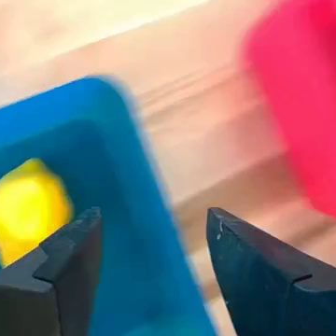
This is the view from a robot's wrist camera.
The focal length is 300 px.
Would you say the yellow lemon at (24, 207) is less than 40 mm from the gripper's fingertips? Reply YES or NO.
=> NO
